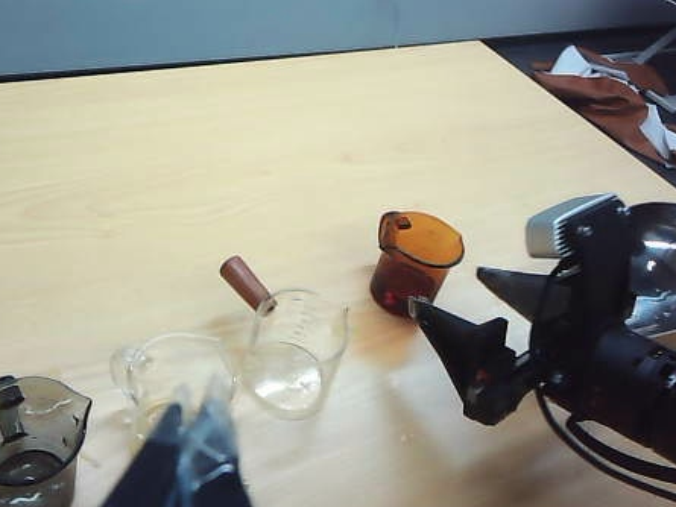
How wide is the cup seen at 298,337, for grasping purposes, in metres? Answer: Just about 0.063 m.
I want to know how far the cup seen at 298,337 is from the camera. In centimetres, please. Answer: Depth: 49.4 cm.
